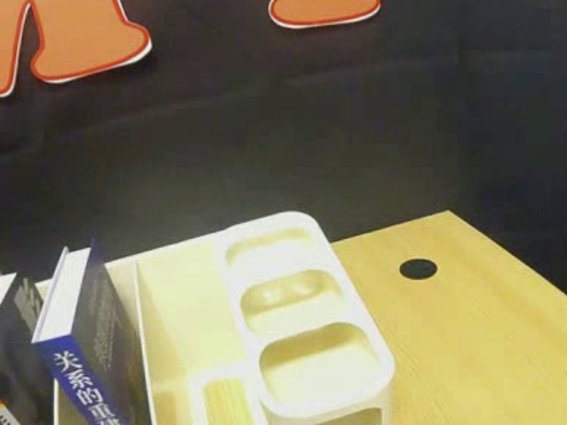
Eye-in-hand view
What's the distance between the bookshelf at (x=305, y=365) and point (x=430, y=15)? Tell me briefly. 55.2 cm
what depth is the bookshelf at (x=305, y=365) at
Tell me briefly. Around 35.9 cm.
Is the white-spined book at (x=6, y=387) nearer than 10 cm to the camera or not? No
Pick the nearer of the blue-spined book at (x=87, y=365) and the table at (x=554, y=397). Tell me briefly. the blue-spined book
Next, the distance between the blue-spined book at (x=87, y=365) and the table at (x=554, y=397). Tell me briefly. Looks like 45.5 cm.
